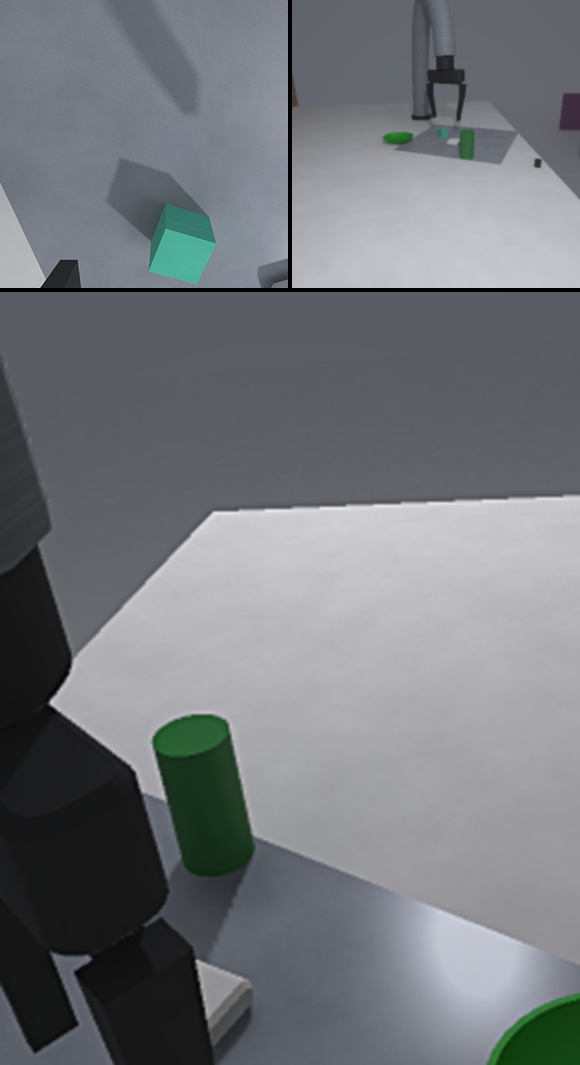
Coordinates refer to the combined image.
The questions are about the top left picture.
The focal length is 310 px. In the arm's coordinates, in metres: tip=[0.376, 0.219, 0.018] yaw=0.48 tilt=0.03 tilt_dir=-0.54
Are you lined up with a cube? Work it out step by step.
Cube: at (181, 244)
Where the gripper would land: (188, 208)
Gap right in the image ≈ -0.005 m
Gap up in the image ≈ -0.006 m
Image right, in the arm's axes = (cos(yaw), sin(yaw)) = (cos(0.48), sin(0.48)) = (0.887, 0.462)
Image up, in the arm's axes = (-sin(yaw), cos(yaw)) = (-0.462, 0.887)
Move = gap right × image right + gap up × image up = -0.005 × (0.887, 0.462) + (-0.006) × (-0.462, 0.887) = (-0.002, -0.008) m
New position = tip + move = (0.376, 0.219) + (-0.002, -0.008) = (0.374, 0.211) m
Distance to move = √((-0.002)² + (-0.008)²) = 0.008 m
Lined up (within 0.02 m)? 0.008 < 0.02, so yes
